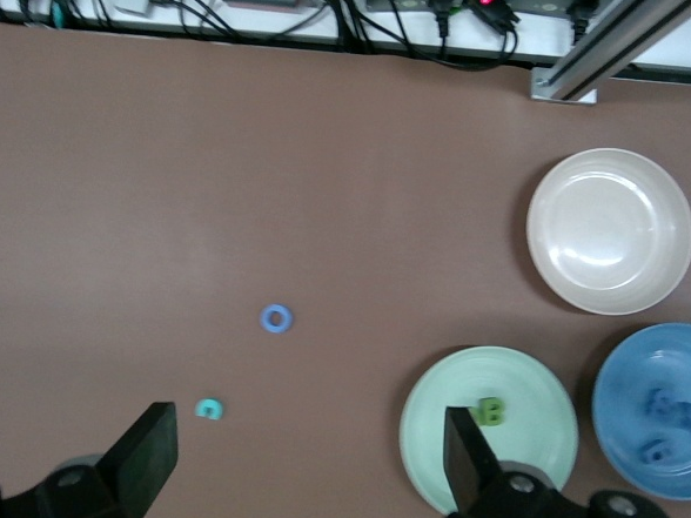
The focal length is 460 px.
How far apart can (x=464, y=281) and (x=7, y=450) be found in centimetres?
56.0

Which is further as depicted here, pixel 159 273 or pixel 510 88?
pixel 510 88

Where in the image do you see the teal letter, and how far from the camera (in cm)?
(208,410), 51.9 cm

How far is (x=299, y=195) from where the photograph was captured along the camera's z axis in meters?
0.544

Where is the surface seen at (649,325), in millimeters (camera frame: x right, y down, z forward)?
(367, 81, 550)

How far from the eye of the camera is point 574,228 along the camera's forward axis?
55.2 cm

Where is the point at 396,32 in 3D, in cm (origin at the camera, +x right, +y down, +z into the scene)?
(6.4, -28.2, 56.3)

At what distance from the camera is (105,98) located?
0.542 m

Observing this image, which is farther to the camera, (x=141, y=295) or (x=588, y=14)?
(x=588, y=14)

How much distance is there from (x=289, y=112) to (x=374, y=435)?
396 millimetres

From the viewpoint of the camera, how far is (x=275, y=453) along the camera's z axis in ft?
1.710

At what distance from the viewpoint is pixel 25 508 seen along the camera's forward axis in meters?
0.100

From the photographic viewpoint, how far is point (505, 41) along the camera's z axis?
553mm

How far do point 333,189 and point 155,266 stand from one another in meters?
0.228

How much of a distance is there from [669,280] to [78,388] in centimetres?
70.0

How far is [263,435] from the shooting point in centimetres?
52.2

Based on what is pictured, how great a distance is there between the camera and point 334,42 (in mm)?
576
